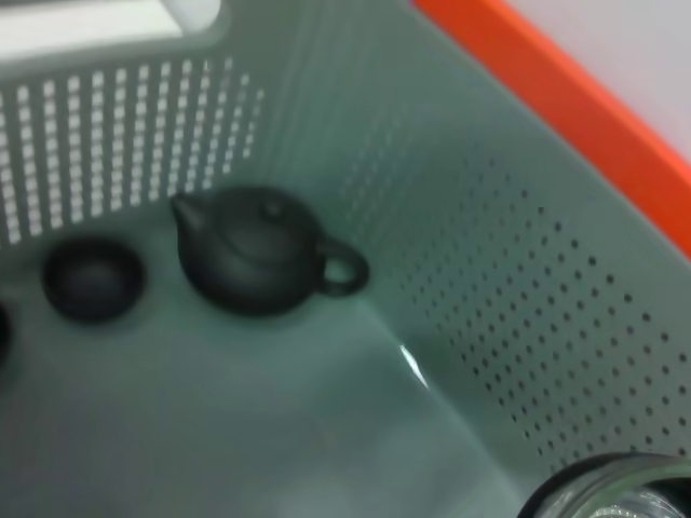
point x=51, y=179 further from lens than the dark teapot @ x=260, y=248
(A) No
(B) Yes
(A) No
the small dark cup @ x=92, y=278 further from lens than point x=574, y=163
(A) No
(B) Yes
(B) Yes
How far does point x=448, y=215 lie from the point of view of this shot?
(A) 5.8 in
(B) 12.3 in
(B) 12.3 in
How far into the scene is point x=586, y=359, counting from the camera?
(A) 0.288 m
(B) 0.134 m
(A) 0.288 m
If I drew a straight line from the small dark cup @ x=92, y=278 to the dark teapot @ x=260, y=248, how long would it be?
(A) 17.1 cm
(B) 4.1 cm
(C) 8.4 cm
(C) 8.4 cm
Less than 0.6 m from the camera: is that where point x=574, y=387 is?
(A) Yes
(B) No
(A) Yes
